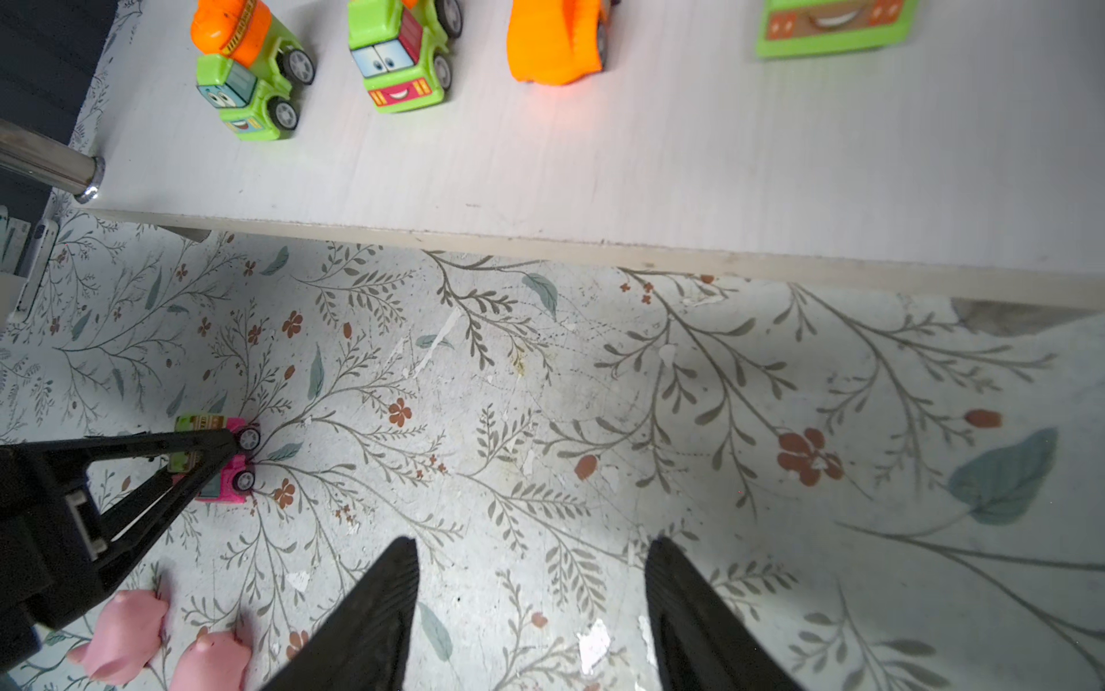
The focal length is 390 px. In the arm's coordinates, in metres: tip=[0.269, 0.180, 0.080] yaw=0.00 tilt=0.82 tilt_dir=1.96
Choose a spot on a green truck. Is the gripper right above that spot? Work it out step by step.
Green truck: at (400, 32)
Going straight down, the gripper lands at: (594, 515)
Offset right in the picture ≈ -0.035 m
Offset up in the picture ≈ 0.144 m
Picture right, in the arm's axes = (cos(yaw), sin(yaw)) = (cos(0.00), sin(0.00)) = (1.000, 0.000)
Picture up, in the arm's axes = (-sin(yaw), cos(yaw)) = (0.000, 1.000)
Move = offset right × picture right + offset up × picture up = -0.035 × (1.000, 0.000) + 0.144 × (0.000, 1.000) = (-0.035, 0.144) m
Goal = tip + move = (0.269, 0.180) + (-0.035, 0.144) = (0.234, 0.324) m
Length of the move = √((-0.035)² + 0.144²) = 0.148 m
Lined up (within 0.02 m)? 0.148 ≥ 0.02, so no
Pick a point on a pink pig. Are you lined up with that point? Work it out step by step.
Pink pig: at (113, 658)
Going straight down, the gripper lands at: (594, 515)
Offset right in the picture ≈ -0.273 m
Offset up in the picture ≈ -0.081 m
Picture right, in the arm's axes = (cos(yaw), sin(yaw)) = (cos(0.00), sin(0.00)) = (1.000, 0.000)
Picture up, in the arm's axes = (-sin(yaw), cos(yaw)) = (0.000, 1.000)
Move = offset right × picture right + offset up × picture up = -0.273 × (1.000, 0.000) + (-0.081) × (0.000, 1.000) = (-0.273, -0.081) m
Goal = tip + move = (0.269, 0.180) + (-0.273, -0.081) = (-0.004, 0.099) m
Length of the move = √((-0.273)² + (-0.081)²) = 0.285 m
Lined up (within 0.02 m)? 0.285 ≥ 0.02, so no
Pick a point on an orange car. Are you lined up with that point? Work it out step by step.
Orange car: at (558, 30)
Going straight down, the gripper lands at: (594, 515)
Offset right in the picture ≈ 0.016 m (measured parallel to the ground, though from here the point appears left of the landing spot)
Offset up in the picture ≈ 0.129 m
Picture right, in the arm's axes = (cos(yaw), sin(yaw)) = (cos(0.00), sin(0.00)) = (1.000, 0.000)
Picture up, in the arm's axes = (-sin(yaw), cos(yaw)) = (0.000, 1.000)
Move = offset right × picture right + offset up × picture up = 0.016 × (1.000, 0.000) + 0.129 × (0.000, 1.000) = (0.016, 0.129) m
Goal = tip + move = (0.269, 0.180) + (0.016, 0.129) = (0.285, 0.309) m
Length of the move = √(0.016² + 0.129²) = 0.130 m
Lined up (within 0.02 m)? 0.130 ≥ 0.02, so no
